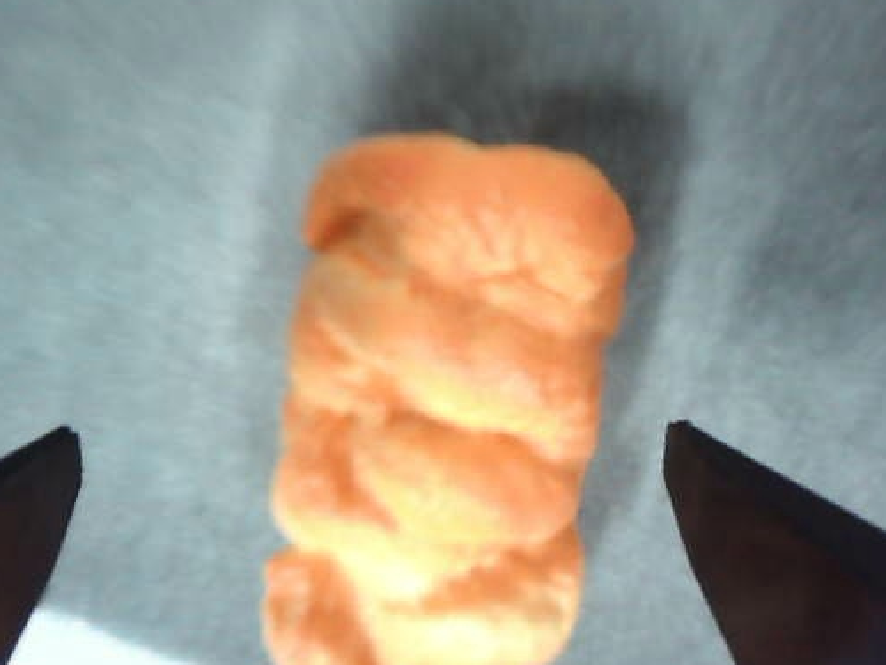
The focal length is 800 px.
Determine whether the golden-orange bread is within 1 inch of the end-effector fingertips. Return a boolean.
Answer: True
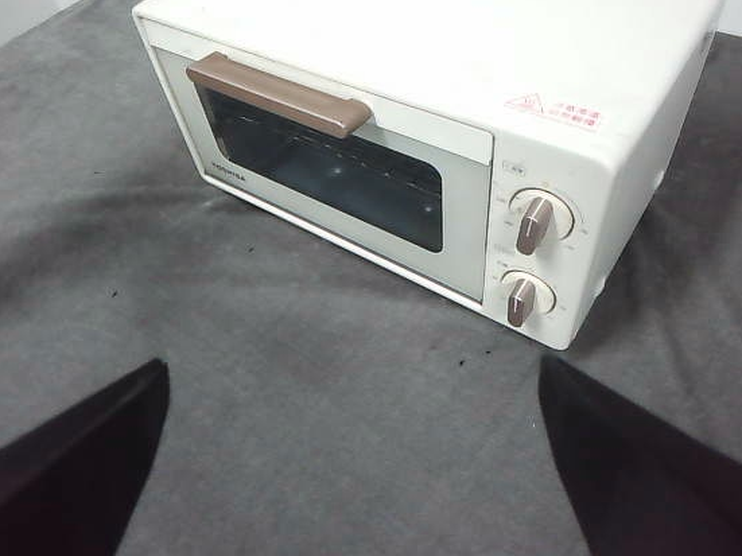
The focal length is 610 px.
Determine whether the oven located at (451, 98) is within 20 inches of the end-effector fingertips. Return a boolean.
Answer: True
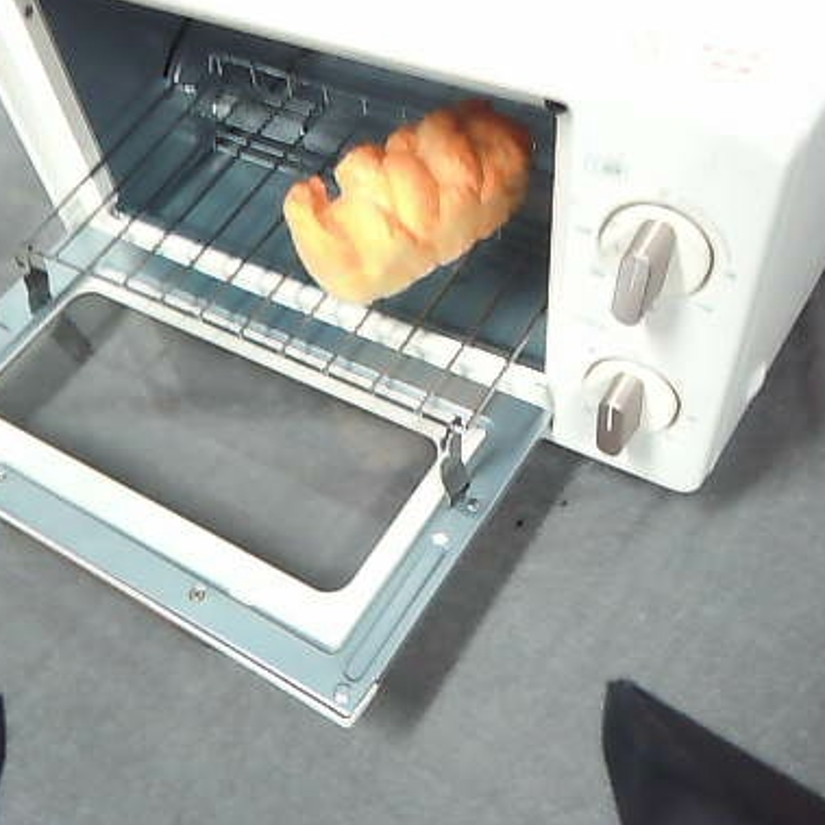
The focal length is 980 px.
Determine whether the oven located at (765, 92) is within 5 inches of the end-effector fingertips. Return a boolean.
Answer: False
